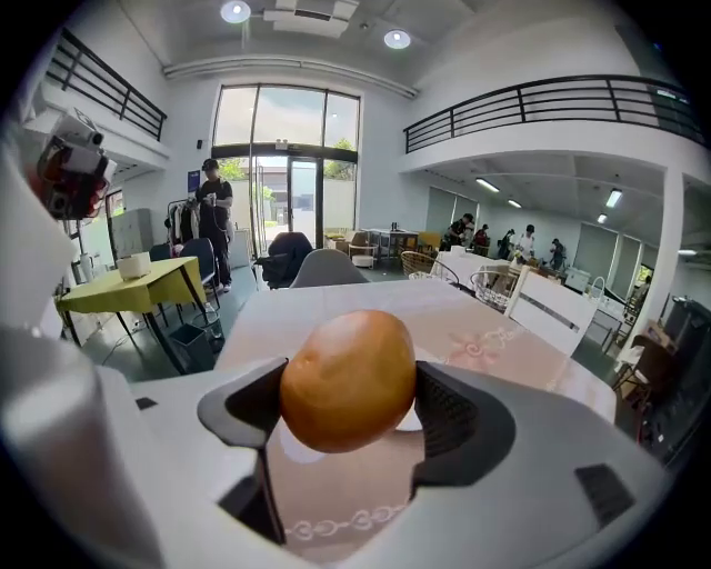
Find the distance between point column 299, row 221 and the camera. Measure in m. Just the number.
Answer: 3.91
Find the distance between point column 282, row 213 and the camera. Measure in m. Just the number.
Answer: 3.73
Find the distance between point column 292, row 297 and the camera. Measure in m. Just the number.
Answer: 0.46
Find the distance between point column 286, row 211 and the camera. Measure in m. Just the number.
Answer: 3.74
